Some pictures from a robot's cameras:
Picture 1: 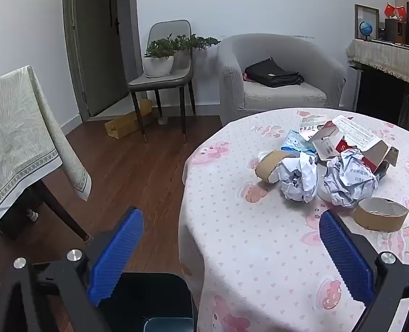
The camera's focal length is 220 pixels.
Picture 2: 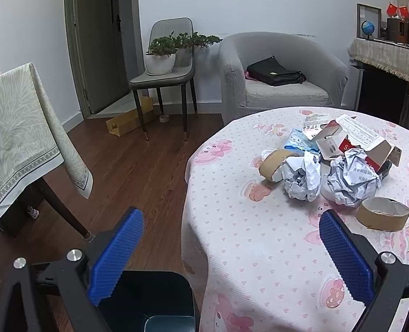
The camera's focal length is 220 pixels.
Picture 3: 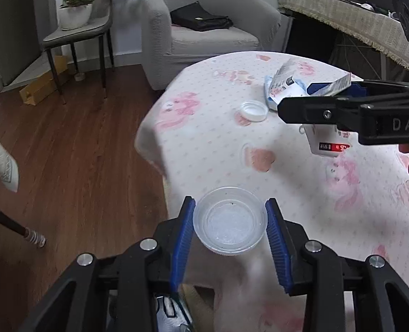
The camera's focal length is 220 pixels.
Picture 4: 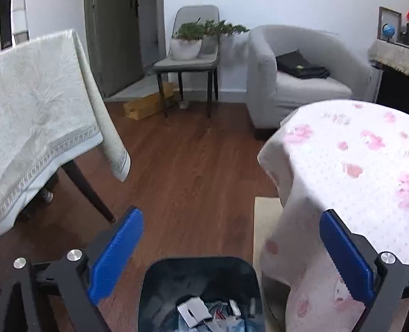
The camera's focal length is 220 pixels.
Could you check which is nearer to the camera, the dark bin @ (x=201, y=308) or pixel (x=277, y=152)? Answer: pixel (x=277, y=152)
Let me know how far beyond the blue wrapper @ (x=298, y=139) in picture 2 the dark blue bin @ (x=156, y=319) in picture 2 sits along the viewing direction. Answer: about 0.232 m
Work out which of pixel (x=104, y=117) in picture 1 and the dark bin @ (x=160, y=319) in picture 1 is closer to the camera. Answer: the dark bin @ (x=160, y=319) in picture 1
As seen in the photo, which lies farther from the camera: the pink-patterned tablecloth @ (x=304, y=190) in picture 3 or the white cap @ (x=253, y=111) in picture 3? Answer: the white cap
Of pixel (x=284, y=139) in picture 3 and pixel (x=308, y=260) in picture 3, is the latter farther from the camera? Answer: no
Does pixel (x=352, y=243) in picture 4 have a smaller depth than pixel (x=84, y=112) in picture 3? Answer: yes
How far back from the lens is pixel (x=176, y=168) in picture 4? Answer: about 1.126 m
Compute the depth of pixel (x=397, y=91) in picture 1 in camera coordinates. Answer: about 1.110 m
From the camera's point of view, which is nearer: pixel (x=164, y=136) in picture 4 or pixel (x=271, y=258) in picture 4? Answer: pixel (x=271, y=258) in picture 4
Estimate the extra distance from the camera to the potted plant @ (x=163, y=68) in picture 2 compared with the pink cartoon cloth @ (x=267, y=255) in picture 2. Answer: about 1.159 m
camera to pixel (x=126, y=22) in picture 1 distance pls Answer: about 2.278 m
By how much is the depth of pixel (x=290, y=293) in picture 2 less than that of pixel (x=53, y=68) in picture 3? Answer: 0.847 m
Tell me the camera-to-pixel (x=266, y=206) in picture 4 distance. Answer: about 0.877 m
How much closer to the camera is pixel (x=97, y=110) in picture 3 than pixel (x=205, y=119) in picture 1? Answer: 0.671 m
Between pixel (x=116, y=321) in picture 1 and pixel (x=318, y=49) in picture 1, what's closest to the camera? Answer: pixel (x=116, y=321) in picture 1
